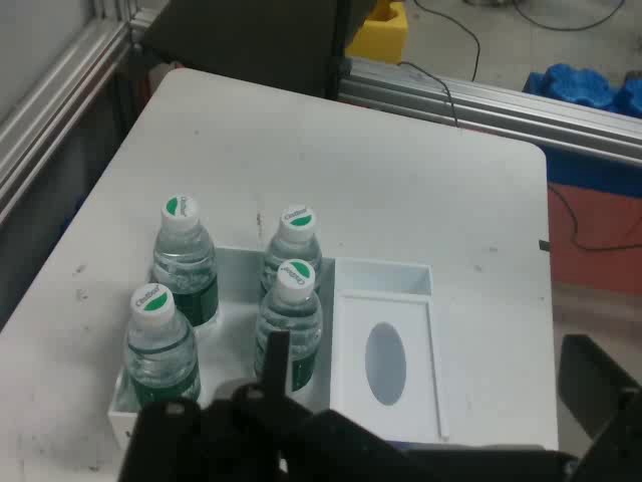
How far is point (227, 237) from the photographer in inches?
29.83

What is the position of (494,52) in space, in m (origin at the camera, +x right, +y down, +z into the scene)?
(0.747, -0.815, 2.653)

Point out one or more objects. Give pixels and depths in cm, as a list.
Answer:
- white insert [386, 360]: 58.1 cm
- open box [381, 276]: 67.3 cm
- table [400, 171]: 86.6 cm

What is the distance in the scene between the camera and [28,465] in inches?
22.23

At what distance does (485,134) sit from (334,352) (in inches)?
20.04

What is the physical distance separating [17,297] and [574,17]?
2809 millimetres

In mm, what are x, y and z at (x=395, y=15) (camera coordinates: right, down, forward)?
(240, -728, 1977)

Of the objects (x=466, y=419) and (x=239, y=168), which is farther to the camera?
(x=239, y=168)

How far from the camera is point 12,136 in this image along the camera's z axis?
848 mm

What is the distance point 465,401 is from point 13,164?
663 millimetres

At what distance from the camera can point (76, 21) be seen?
101.8 cm

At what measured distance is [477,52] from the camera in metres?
2.642

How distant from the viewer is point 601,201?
1.368 m

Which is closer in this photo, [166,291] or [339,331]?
[166,291]

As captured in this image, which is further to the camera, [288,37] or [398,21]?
[398,21]

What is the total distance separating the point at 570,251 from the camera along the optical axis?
151.8 cm

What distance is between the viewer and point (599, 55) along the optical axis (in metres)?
2.714

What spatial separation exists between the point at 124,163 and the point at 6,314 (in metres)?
0.335
